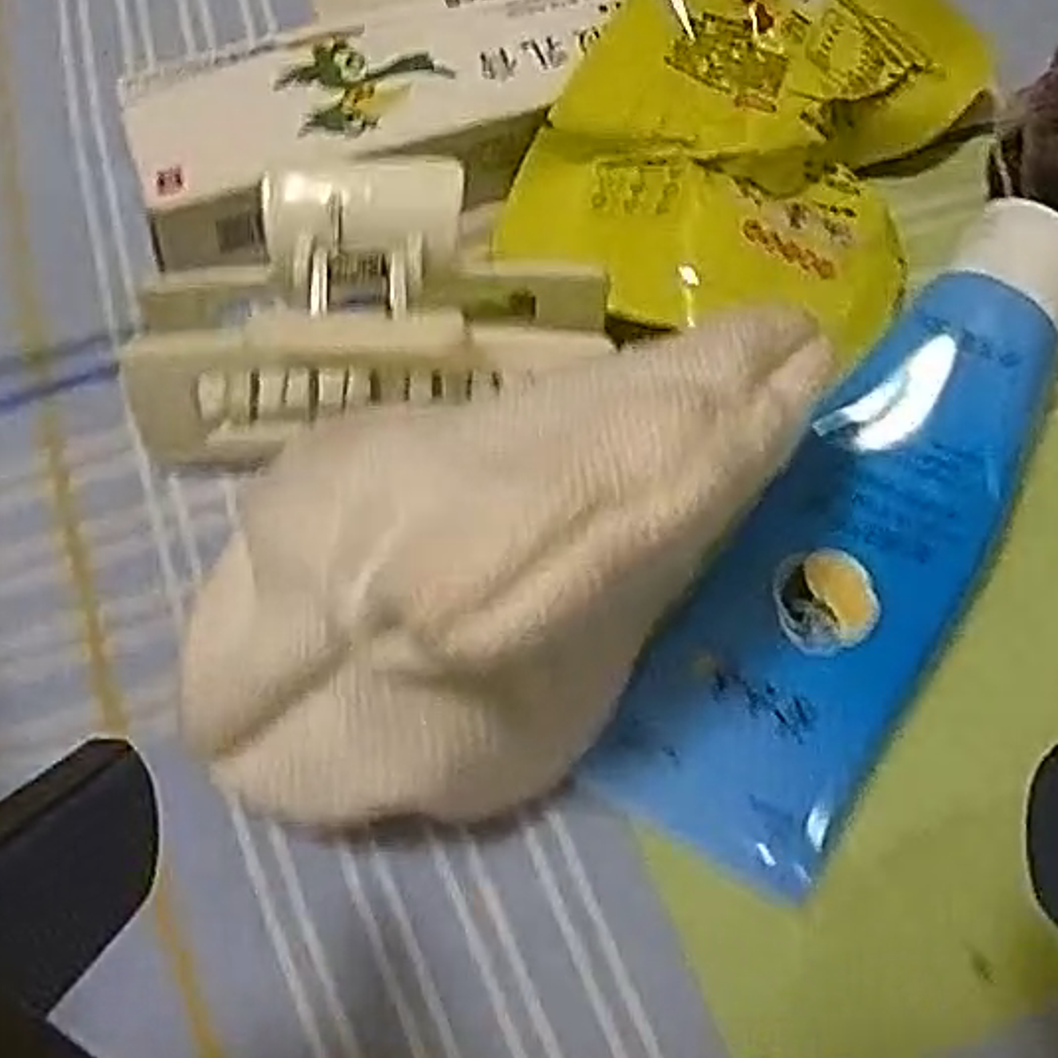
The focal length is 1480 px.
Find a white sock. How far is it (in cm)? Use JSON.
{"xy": [476, 593], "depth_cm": 18.1}
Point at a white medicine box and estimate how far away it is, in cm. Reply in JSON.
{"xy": [337, 88], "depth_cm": 28.5}
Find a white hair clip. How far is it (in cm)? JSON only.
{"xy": [337, 335], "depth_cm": 23.6}
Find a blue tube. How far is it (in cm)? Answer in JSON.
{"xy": [872, 533], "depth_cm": 25.7}
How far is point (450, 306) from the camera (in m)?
0.263
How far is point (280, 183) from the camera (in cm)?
25.4
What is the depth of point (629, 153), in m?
0.286
